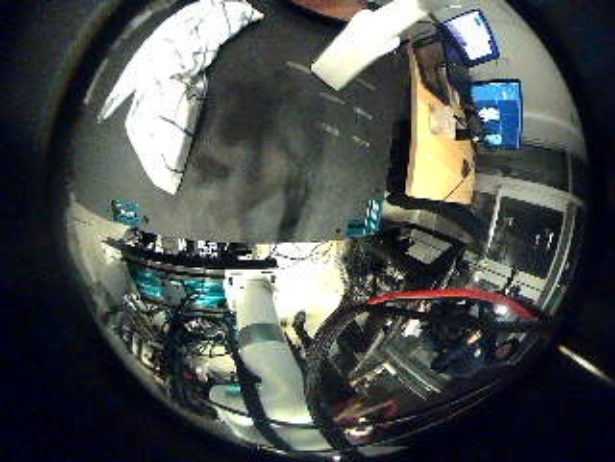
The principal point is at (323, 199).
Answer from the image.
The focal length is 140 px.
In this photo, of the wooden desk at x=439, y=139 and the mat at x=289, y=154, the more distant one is the wooden desk.
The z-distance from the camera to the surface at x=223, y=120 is seventeen centimetres.
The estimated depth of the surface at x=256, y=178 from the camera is twenty-one centimetres.
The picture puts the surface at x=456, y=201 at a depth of sixty-nine centimetres.
